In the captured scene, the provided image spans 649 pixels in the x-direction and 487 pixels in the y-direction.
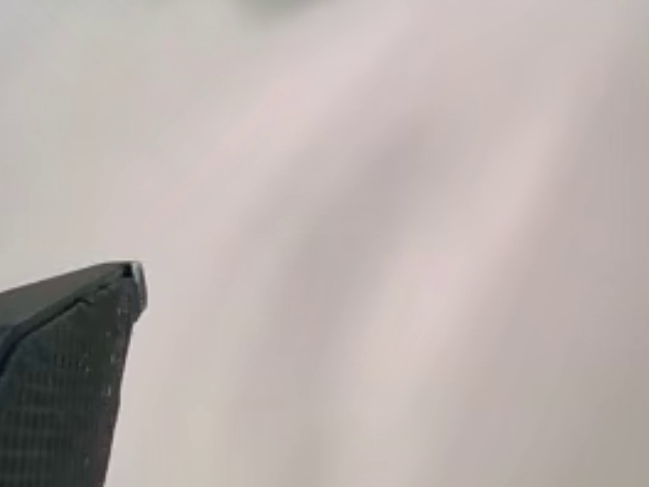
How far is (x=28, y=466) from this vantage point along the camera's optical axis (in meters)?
0.076

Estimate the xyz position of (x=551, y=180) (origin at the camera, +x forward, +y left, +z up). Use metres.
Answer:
(0.187, -0.045, 0.012)

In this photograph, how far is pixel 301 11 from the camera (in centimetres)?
22.9

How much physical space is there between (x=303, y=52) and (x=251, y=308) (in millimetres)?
68

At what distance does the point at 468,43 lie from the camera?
0.705 ft

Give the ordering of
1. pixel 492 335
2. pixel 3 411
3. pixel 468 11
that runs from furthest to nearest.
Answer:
pixel 468 11 → pixel 492 335 → pixel 3 411

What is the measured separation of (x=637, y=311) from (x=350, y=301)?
5.1 centimetres

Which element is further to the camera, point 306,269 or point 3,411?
point 306,269

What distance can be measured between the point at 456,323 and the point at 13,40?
0.417ft

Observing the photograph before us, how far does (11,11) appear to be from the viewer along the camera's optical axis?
236 mm

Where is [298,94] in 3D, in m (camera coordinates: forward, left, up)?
(0.212, 0.005, 0.032)

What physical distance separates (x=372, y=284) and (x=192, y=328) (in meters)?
0.033

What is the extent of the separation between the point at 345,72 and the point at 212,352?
0.073 m

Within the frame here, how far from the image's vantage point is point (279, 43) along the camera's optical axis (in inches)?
8.77

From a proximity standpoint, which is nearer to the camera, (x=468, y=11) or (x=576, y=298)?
(x=576, y=298)

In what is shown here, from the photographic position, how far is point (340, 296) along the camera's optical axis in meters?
0.178

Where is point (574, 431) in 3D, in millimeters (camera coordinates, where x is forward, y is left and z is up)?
(155, -40, -30)

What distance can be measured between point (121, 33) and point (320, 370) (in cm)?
10.4

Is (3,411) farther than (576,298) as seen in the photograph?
No

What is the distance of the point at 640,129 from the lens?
0.192 metres

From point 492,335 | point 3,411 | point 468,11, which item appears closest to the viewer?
point 3,411

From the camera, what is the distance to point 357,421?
0.532 ft

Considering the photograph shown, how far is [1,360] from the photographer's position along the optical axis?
0.074 metres
